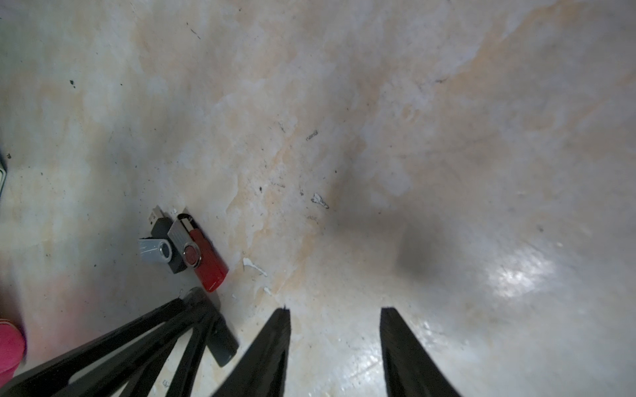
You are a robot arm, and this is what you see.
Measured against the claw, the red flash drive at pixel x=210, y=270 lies left.
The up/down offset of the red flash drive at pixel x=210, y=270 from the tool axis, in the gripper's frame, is 0.023 m down.
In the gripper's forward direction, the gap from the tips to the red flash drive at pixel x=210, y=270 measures 0.051 m.
